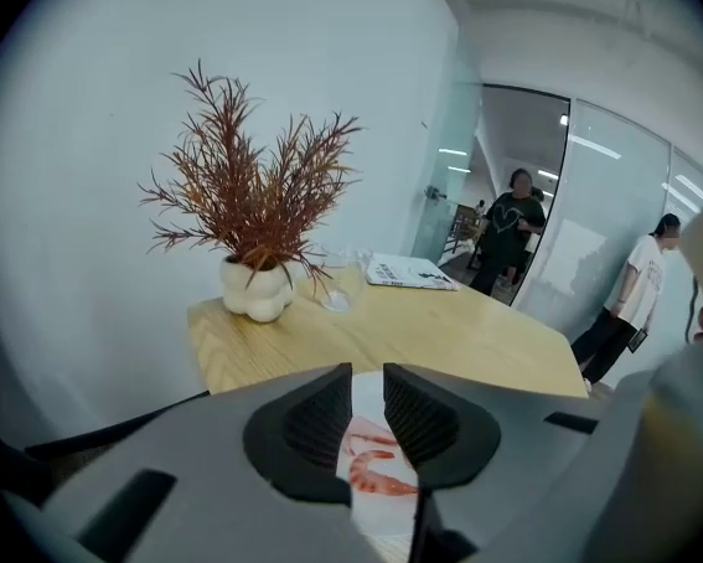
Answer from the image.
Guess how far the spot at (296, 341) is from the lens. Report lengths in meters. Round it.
Approximately 0.23 m
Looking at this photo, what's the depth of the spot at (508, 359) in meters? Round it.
Approximately 0.25 m
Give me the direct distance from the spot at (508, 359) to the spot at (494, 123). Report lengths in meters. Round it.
Approximately 3.22 m
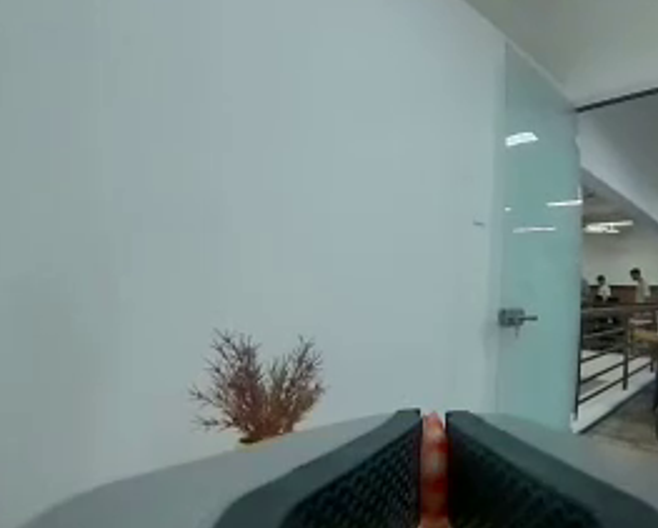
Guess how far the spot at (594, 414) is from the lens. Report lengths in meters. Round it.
Approximately 2.47 m
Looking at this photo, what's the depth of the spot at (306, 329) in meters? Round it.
Approximately 1.12 m
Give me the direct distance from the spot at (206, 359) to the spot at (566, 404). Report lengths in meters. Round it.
Approximately 1.86 m
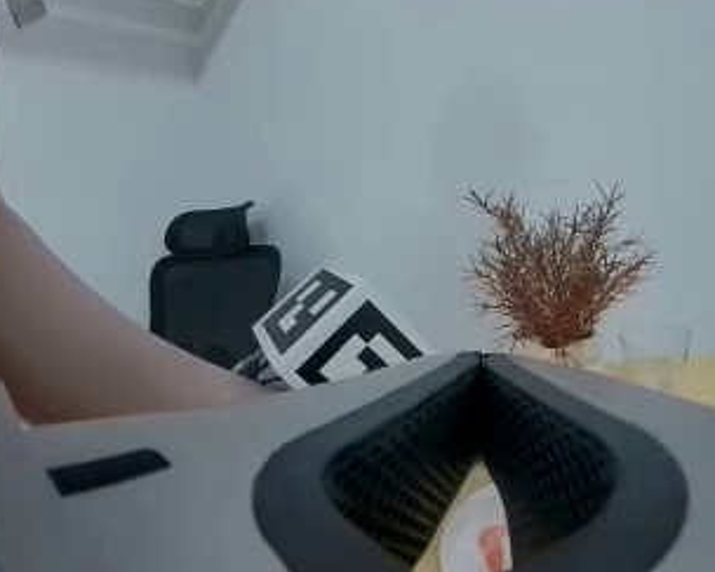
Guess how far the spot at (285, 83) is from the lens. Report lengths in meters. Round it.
Approximately 1.03 m
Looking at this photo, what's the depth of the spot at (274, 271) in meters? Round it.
Approximately 1.04 m
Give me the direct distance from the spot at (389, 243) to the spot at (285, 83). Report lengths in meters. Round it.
Approximately 0.60 m
